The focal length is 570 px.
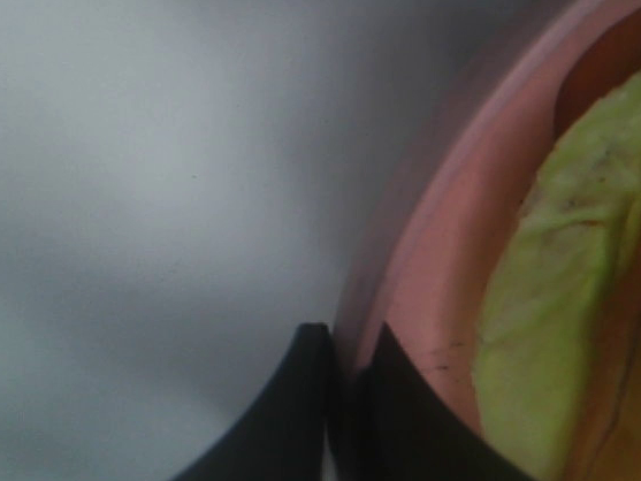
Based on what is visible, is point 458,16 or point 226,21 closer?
point 226,21

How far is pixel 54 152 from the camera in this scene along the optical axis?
187 mm

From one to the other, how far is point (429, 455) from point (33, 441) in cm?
19.1

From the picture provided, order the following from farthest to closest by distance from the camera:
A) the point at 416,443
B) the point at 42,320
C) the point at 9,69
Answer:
the point at 42,320
the point at 9,69
the point at 416,443

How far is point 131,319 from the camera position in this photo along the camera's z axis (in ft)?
0.706

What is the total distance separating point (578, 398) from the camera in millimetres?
123

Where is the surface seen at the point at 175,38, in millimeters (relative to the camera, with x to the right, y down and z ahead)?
(-48, -67, 191)

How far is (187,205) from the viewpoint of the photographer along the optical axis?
20.9cm

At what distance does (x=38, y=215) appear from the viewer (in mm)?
191

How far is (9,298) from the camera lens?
196 mm

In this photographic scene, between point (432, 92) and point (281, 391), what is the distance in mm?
177

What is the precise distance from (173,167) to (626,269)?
0.482 feet

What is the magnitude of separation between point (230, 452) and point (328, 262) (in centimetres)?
16.9

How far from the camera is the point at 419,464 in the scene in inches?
2.75

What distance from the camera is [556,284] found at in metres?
0.116

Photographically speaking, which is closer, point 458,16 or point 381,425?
point 381,425

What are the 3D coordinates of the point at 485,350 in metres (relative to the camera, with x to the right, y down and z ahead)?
(0.035, 0.023, 0.122)

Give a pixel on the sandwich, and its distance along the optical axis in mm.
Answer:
[557, 273], 116 mm
